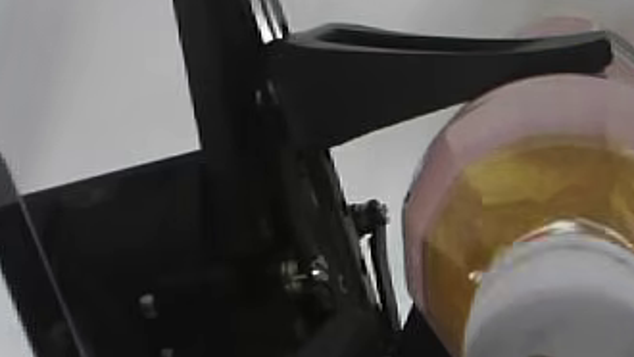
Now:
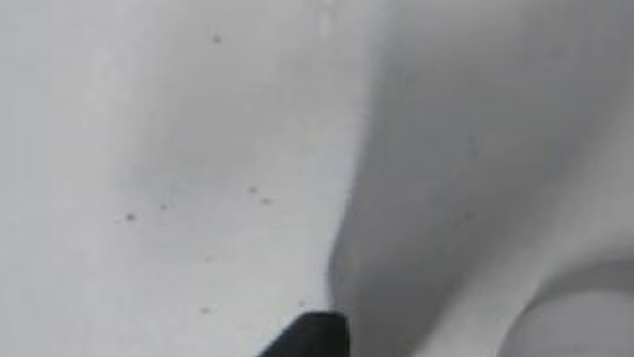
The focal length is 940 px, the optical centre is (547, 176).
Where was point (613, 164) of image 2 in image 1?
out of view
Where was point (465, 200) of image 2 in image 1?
out of view
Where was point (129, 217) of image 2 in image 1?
out of view
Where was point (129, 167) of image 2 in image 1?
out of view
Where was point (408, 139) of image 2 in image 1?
out of view
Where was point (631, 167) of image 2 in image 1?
out of view
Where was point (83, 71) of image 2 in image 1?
out of view
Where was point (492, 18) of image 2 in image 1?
out of view
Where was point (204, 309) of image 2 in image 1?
out of view
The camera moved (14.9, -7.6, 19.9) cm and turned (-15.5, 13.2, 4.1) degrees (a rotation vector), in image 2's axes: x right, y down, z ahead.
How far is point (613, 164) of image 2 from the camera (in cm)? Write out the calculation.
Same point in image 1: out of view, so can't triangulate
Depth by eye ≈ 11.0 cm
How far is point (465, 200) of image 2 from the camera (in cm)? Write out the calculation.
Same point in image 1: out of view, so can't triangulate
Depth by eye ≈ 11.4 cm
